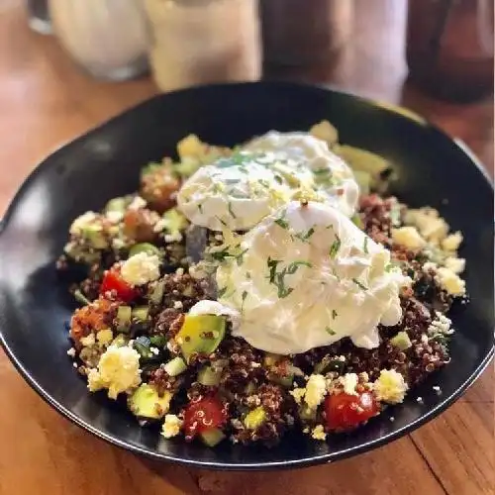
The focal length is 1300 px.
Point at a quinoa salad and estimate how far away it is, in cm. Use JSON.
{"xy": [262, 290], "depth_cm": 57.4}
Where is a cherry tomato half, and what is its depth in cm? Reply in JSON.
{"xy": [349, 410], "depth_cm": 54.9}
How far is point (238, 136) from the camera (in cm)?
70.8
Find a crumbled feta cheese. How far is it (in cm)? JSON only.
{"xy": [116, 371], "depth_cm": 57.0}
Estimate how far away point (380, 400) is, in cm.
56.0
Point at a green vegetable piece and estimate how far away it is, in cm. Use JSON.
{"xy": [200, 334], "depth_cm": 57.0}
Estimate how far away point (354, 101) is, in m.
0.693
